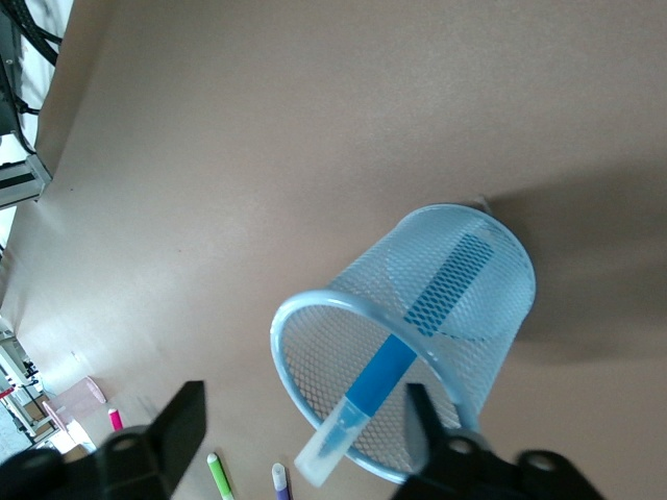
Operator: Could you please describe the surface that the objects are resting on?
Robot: They are on a smooth, plain beige-brown surface.
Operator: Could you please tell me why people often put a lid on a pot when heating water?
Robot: A lid keeps the heat in, so the water boils sooner.
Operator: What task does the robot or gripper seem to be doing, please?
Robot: Handling markers and a mesh cup
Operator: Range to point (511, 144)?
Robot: around 172 mm
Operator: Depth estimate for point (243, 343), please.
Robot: around 402 mm
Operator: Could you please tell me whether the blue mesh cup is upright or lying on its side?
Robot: Lying on its side
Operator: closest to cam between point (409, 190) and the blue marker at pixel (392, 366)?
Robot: the blue marker at pixel (392, 366)
